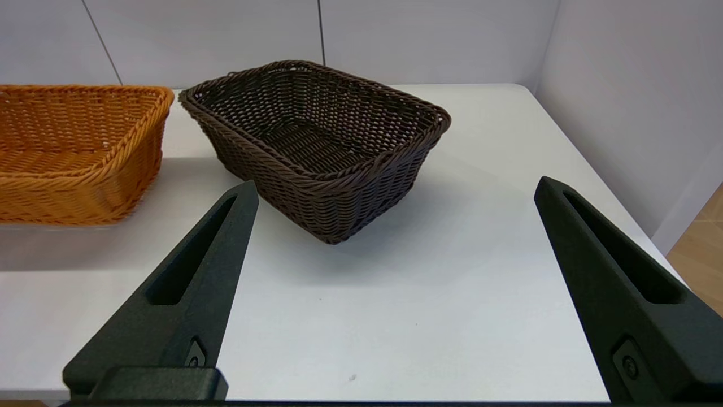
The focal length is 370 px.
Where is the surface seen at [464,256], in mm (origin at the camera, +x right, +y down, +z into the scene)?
(102, 52, 366)

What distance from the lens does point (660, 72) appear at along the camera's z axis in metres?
0.41

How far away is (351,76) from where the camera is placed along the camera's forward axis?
0.49m

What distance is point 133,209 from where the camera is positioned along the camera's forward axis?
439 millimetres

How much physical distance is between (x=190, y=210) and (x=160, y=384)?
1.371ft

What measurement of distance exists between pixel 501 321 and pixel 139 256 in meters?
0.36

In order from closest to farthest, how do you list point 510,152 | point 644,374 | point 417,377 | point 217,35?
point 644,374, point 417,377, point 510,152, point 217,35

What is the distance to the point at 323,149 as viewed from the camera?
1.710 feet

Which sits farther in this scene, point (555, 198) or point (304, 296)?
point (304, 296)

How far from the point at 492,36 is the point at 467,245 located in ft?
1.53

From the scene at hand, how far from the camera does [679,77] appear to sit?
0.38 metres

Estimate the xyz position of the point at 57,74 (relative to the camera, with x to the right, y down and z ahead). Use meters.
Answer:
(-0.599, -0.257, 0.712)

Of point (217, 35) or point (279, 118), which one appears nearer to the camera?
point (279, 118)

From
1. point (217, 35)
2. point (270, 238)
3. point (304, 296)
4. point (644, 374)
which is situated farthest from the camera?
point (217, 35)

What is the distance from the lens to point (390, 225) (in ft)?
1.33

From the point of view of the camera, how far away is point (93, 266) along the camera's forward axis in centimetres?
37.1

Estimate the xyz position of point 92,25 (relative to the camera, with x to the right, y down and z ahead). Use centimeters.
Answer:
(-48.4, -32.2, 65.0)

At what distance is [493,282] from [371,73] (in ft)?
1.66

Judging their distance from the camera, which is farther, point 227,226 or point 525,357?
point 525,357

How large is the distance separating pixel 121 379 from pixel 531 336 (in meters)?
0.30

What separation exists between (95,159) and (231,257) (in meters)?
0.54

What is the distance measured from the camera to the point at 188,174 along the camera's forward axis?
1.637 feet

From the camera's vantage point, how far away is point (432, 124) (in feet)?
1.25
